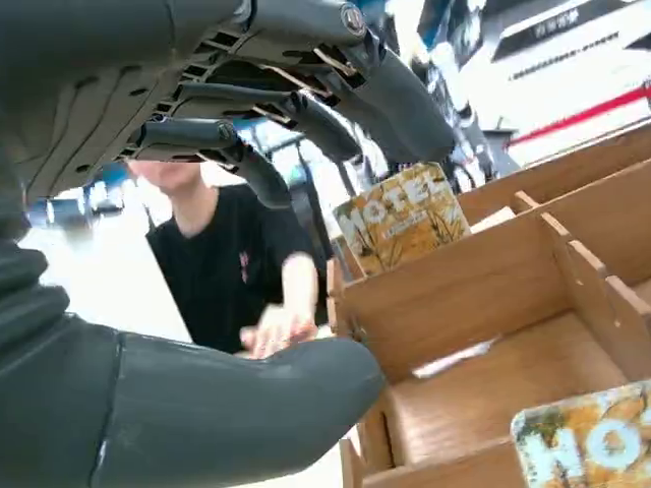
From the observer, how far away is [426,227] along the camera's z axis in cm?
20.5

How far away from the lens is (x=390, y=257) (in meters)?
0.21

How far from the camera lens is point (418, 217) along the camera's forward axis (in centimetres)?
20.5

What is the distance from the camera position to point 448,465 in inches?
4.70

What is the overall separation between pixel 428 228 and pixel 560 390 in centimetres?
8.6

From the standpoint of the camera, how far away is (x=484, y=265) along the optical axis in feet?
0.66

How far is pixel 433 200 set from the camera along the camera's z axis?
204 millimetres

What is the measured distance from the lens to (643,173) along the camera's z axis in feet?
0.64

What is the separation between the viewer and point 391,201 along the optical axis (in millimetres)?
204

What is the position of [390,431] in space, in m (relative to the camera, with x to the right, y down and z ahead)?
(0.028, 0.081, 0.189)

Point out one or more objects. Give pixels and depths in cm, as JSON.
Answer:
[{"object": "yellow hotel card", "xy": [402, 217], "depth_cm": 20.5}]

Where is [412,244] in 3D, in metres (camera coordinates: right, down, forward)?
(0.041, 0.000, 0.206)
